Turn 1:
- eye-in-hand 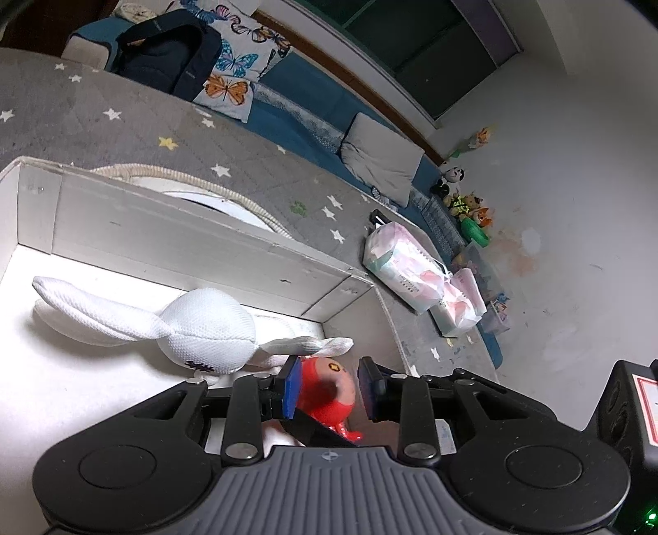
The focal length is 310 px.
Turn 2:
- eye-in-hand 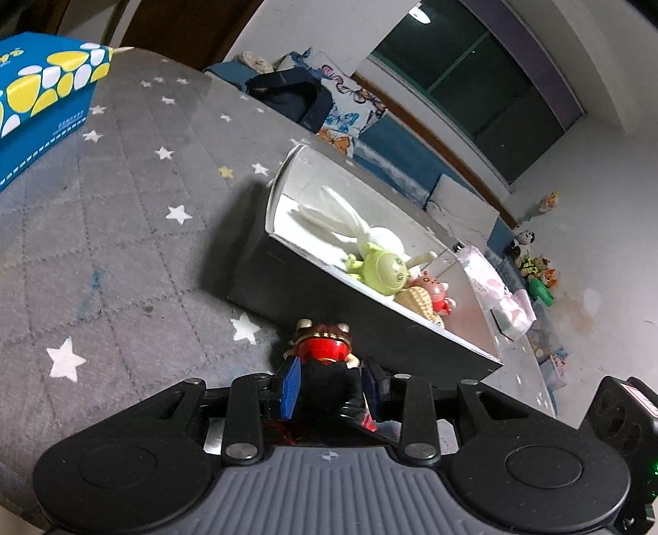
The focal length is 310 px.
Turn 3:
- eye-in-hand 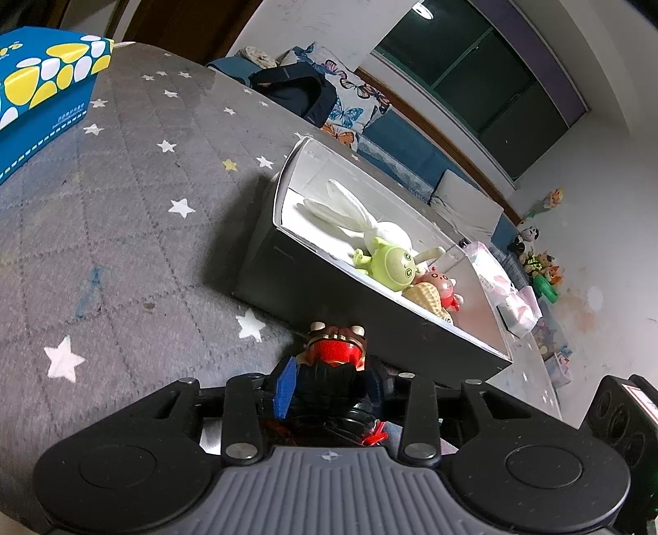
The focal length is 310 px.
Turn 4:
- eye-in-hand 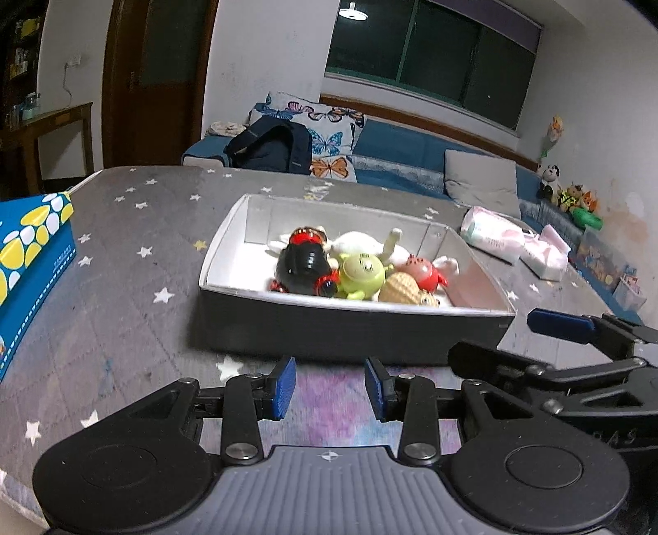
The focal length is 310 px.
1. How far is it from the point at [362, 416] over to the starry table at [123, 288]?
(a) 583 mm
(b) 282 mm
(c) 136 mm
(b)
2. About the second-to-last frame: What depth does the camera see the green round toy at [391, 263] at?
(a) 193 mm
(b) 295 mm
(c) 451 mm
(b)
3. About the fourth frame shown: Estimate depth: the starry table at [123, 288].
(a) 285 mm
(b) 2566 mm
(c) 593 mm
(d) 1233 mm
(a)
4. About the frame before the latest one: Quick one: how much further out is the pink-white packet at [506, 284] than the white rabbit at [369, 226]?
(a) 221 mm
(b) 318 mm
(a)
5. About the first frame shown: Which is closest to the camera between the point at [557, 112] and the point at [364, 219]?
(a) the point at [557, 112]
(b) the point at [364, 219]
(b)
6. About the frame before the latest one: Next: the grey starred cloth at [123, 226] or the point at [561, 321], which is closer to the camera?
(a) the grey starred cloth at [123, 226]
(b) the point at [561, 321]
(a)
